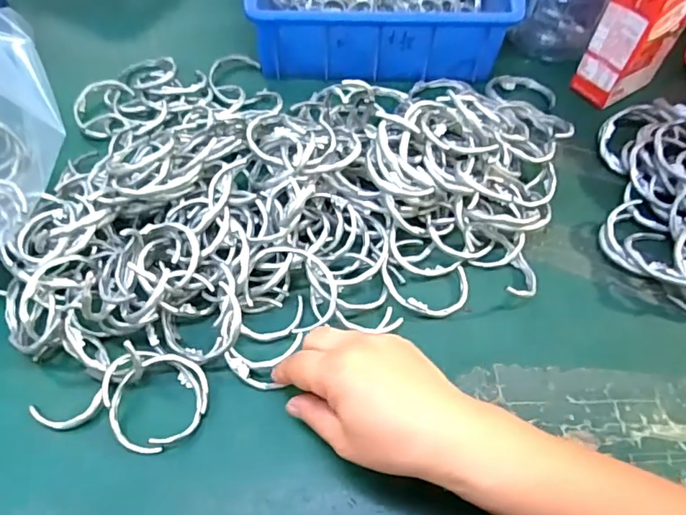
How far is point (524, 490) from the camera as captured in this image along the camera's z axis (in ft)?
0.843

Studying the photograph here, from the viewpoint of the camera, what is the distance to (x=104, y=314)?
0.339m

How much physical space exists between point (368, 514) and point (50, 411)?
0.220 m

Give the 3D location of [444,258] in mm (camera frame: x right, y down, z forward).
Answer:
(76, 2, 411)

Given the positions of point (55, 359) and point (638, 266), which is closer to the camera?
point (55, 359)

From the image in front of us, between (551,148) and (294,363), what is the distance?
28.8 centimetres

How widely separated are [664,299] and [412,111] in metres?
0.230

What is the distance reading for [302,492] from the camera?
0.315 metres

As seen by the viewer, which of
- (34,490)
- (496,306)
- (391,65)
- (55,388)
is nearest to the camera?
(34,490)

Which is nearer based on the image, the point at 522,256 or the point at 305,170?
the point at 305,170

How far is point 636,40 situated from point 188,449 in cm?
46.5

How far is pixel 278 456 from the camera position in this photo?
32.6cm

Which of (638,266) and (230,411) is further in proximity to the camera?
(638,266)

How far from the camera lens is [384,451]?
270mm

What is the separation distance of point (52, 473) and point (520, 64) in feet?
1.773

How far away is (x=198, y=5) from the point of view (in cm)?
60.0

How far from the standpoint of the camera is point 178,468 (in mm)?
319

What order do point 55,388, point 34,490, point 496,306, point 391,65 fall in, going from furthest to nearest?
point 391,65
point 496,306
point 55,388
point 34,490

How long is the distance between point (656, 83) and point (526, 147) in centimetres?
17.8

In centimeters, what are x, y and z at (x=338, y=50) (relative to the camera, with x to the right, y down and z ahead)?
(-0.6, -18.9, 49.8)

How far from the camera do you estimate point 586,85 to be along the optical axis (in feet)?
1.673

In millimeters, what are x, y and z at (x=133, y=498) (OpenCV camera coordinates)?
(-131, 150, 306)

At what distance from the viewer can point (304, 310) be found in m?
0.383
